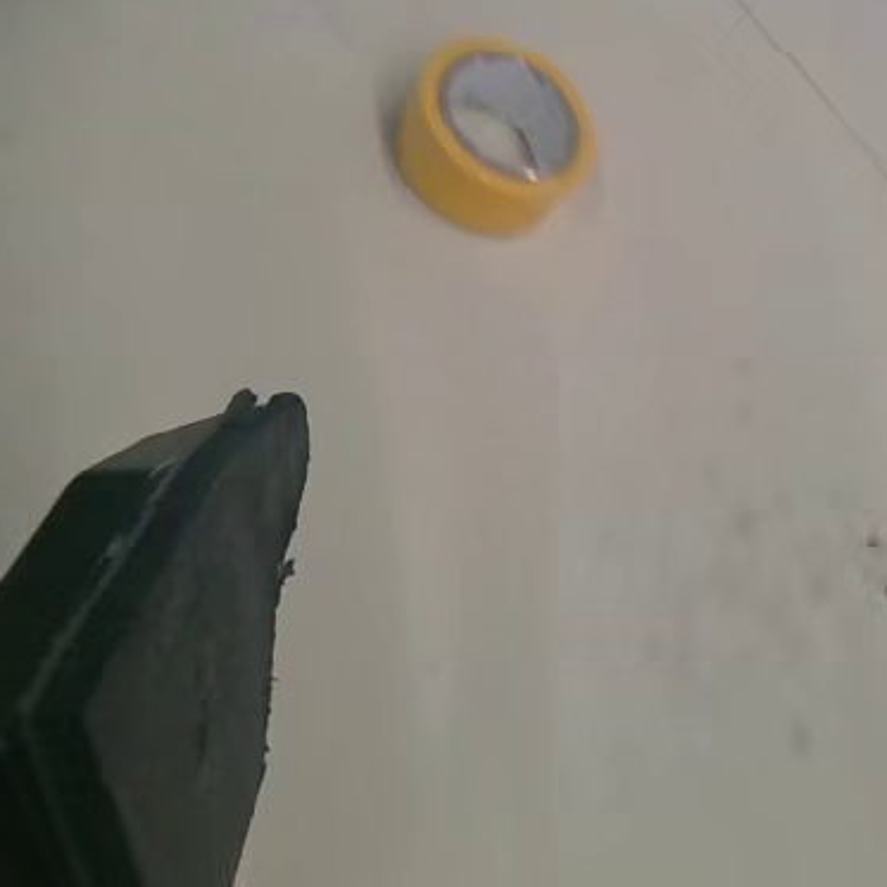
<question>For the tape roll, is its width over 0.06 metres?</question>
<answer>no</answer>
